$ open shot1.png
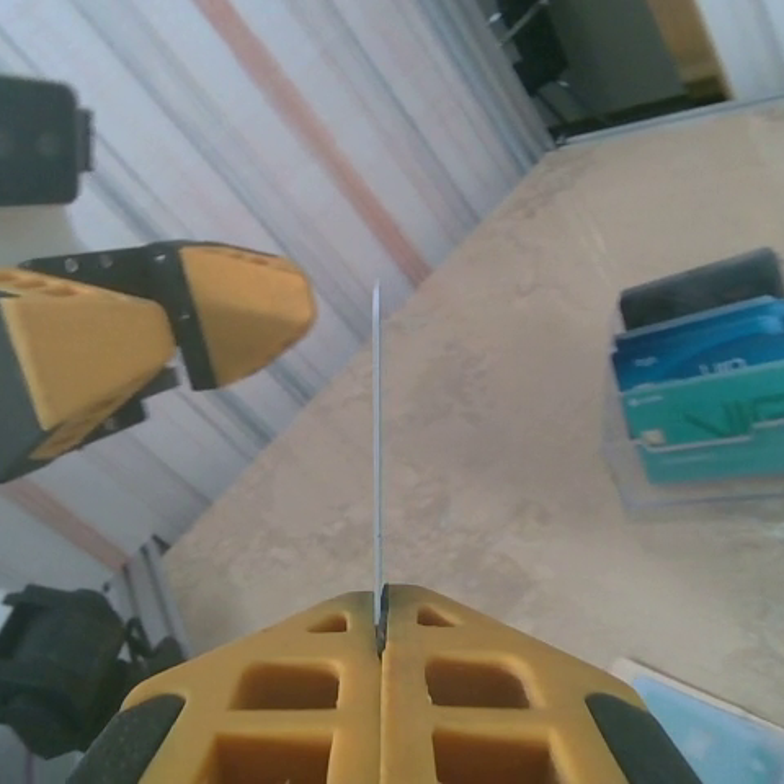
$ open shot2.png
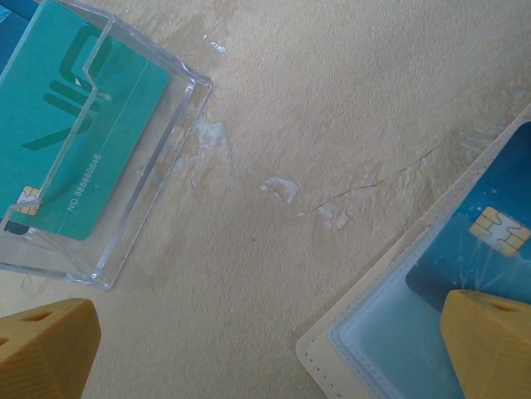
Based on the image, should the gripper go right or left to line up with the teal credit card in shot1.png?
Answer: right
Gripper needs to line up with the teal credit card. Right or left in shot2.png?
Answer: left
